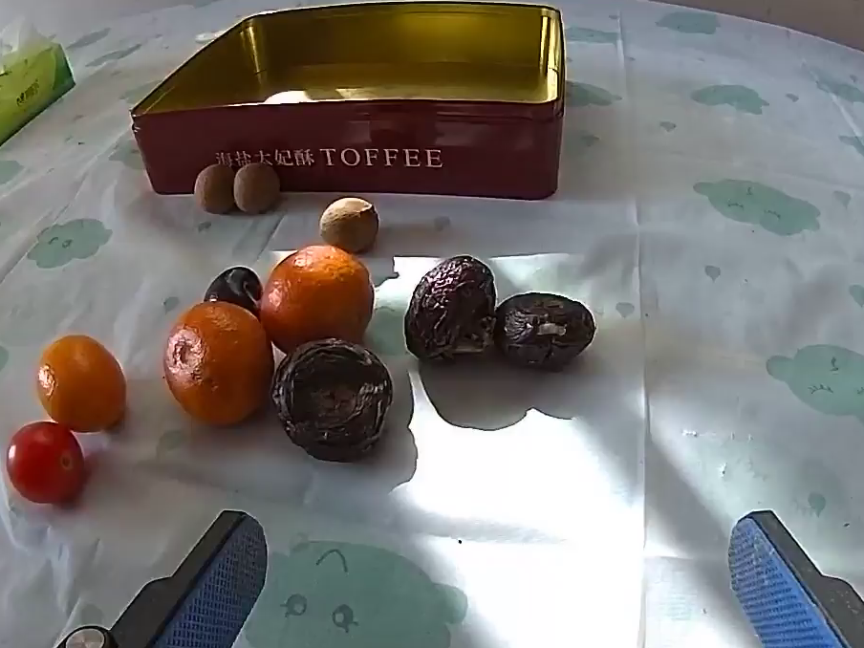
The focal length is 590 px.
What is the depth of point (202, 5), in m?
0.569
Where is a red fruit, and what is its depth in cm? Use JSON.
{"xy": [48, 471], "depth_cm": 15.3}
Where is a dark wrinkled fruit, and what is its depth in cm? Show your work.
Position in the image: (334, 389)
Endpoints: (312, 456), (346, 342)
Apparent span = √((346 - 312)² + (456 - 342)²) = 119 px
True span ≈ 3.7 cm
Distance = focal length × true span / apparent span = 590 × 3.7 / 119 = 18.3 cm
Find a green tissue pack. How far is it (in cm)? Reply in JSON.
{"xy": [32, 87], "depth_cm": 37.4}
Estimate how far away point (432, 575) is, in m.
0.160
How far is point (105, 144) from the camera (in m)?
0.338
